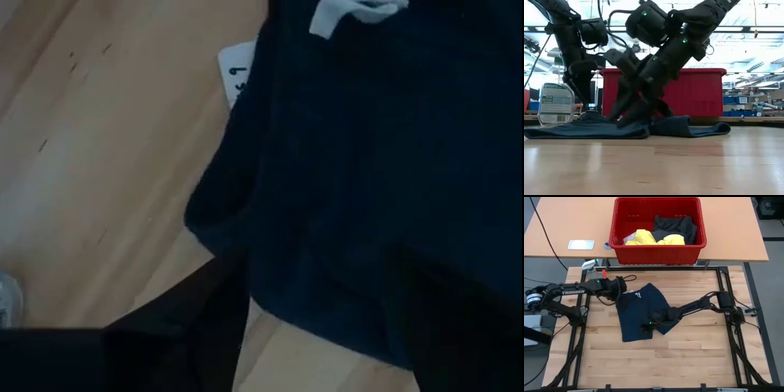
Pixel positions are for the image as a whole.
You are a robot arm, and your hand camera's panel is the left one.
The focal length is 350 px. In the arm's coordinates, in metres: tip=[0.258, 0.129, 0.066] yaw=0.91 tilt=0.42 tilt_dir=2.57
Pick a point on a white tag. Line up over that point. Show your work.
White tag: pixel (233, 71)
Going straight down, the gripper lands at: (321, 247)
Gap right in the image ≈ -0.045 m
Gap up in the image ≈ 0.090 m
Image right, in the arm's axes = (cos(yaw), sin(yaw)) = (cos(0.91), sin(0.91)) = (0.614, 0.790)
Image up, in the arm's axes = (-sin(yaw), cos(yaw)) = (-0.790, 0.614)
Move = gap right · image right + gap up · image up = -0.045 · (0.614, 0.790) + 0.090 · (-0.790, 0.614) = (-0.099, 0.020) m
Target = tip + move = (0.258, 0.129) + (-0.099, 0.020) = (0.159, 0.149) m
Distance to move = √((-0.099)² + 0.020²) = 0.101 m
Lined up before moving (within 0.02 m)? 0.101 ≥ 0.02, so no
